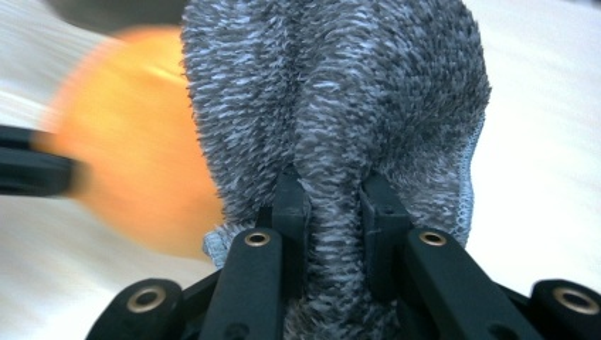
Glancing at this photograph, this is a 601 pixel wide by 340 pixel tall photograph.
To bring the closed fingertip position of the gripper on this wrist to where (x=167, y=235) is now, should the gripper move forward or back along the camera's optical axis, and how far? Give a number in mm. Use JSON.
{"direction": "forward", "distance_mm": 32}

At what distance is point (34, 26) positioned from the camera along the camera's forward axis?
301mm

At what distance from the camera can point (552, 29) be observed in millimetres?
324

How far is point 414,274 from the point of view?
6.3 cm

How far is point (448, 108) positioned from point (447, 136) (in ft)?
0.04

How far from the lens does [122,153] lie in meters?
0.14

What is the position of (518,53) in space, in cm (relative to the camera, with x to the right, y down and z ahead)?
(21.8, -11.8, 30.4)

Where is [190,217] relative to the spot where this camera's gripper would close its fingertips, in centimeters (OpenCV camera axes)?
(-5.8, 1.3, 2.5)

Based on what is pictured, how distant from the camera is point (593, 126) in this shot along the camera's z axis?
10.30 inches

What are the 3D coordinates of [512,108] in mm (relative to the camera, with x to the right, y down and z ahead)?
(188, -55, 270)

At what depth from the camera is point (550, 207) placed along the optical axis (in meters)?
0.22

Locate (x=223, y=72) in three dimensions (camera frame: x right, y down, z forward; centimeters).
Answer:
(-2.1, -2.7, 8.4)

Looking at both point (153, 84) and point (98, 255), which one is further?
point (98, 255)

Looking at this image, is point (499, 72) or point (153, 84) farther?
point (499, 72)

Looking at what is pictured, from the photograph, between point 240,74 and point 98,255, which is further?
point 98,255

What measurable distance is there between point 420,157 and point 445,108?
0.060ft

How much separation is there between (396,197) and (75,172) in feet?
0.46

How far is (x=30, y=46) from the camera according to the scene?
289 millimetres

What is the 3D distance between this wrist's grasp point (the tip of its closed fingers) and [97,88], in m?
0.11

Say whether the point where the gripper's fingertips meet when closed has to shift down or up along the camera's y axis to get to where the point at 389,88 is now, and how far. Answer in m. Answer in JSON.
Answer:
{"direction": "up", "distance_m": 0.030}

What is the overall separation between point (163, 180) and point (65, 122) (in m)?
0.05

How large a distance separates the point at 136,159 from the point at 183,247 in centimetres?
4.5

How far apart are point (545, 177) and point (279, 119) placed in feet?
0.81

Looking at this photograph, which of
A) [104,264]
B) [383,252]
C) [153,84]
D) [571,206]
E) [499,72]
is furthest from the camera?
[499,72]

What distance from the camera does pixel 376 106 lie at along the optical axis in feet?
0.26

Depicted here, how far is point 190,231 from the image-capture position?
139 mm

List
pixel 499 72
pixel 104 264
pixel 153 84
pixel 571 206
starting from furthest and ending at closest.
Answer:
pixel 499 72 > pixel 571 206 > pixel 104 264 > pixel 153 84
